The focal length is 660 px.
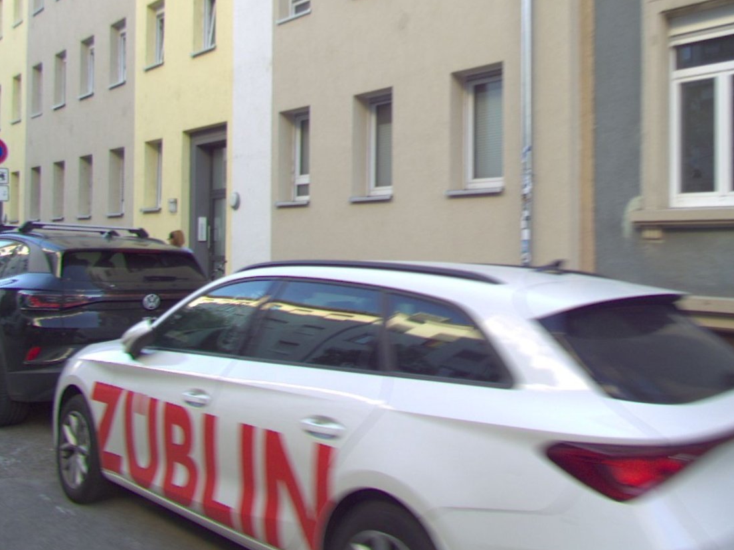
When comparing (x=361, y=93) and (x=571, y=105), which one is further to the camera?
(x=361, y=93)

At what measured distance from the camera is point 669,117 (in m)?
5.85

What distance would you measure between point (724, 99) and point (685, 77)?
460mm

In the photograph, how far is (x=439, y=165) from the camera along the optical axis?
7.83 meters

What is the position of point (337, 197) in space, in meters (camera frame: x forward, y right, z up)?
(9.30, -0.39, 1.05)

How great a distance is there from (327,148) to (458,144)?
2367 mm

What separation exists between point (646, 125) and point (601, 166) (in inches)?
24.4

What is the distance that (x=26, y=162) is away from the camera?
1994 centimetres

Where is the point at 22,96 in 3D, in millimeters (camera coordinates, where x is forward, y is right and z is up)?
(20899, -10019, 5152)

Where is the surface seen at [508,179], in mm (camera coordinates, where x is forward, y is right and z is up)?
(7435, 1628, 1064)

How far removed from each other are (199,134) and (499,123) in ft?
22.6

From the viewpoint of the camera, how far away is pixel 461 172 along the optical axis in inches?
305

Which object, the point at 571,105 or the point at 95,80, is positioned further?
the point at 95,80

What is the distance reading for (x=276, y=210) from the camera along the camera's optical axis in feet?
34.3

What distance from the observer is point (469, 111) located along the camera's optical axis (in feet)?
25.5

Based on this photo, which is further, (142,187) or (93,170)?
(93,170)

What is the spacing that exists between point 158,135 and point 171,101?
0.80 meters

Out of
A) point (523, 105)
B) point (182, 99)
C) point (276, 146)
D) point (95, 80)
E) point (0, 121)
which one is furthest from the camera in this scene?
point (0, 121)

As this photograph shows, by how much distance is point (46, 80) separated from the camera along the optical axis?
18.7 meters

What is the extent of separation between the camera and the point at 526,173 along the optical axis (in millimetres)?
6834

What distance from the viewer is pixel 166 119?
43.5ft

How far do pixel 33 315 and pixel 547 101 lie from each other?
494 centimetres

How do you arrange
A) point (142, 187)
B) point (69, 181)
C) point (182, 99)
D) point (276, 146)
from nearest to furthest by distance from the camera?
point (276, 146) < point (182, 99) < point (142, 187) < point (69, 181)
